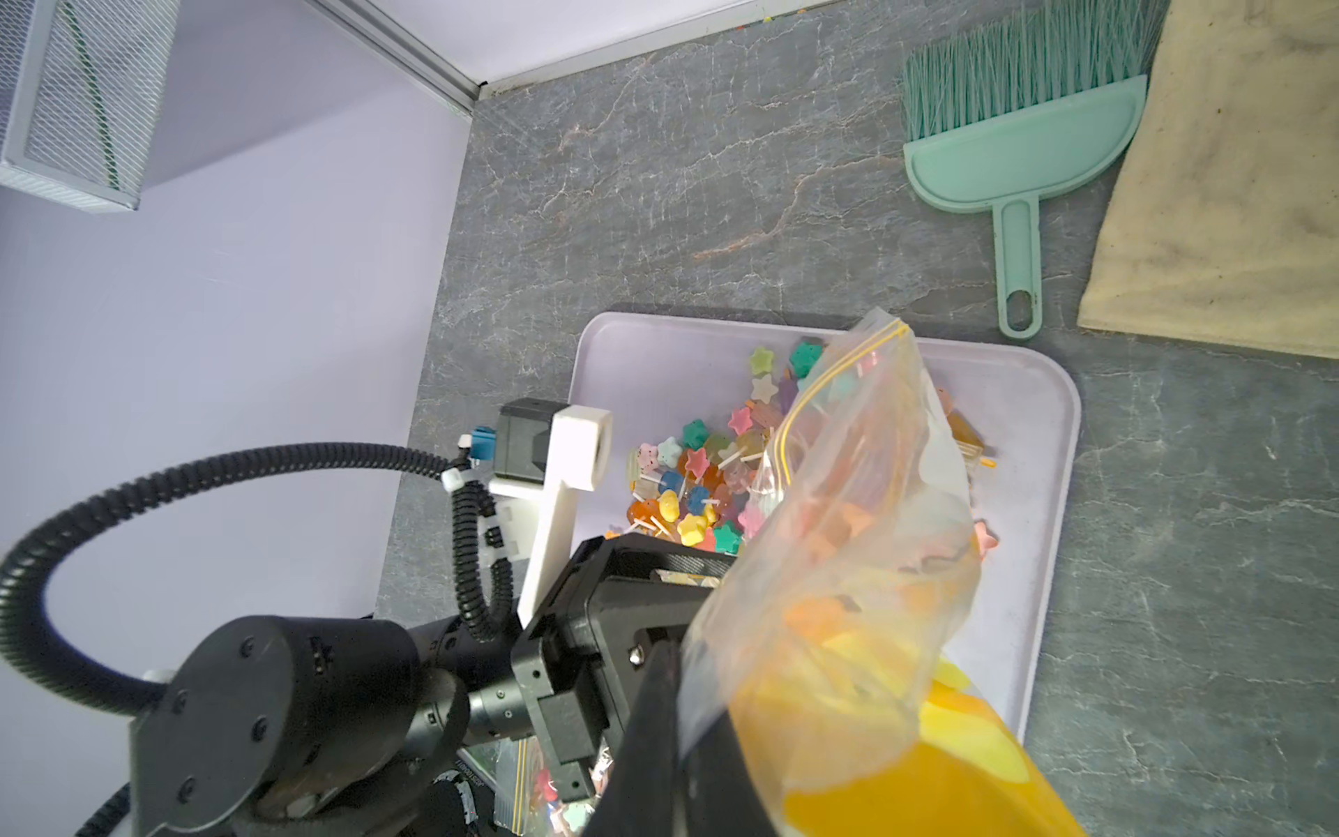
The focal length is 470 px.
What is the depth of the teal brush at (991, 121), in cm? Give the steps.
Real span: about 13.5 cm
Endpoints: (903, 78), (1098, 173)
Apparent span = sqrt((1098 - 903)^2 + (173 - 78)^2) = 217 px
Distance from the camera = focal length * real span / apparent span = 470 * 13.5 / 217 = 29.2 cm
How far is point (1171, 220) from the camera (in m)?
0.25
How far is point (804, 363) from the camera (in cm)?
33.4
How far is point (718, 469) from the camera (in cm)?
36.5
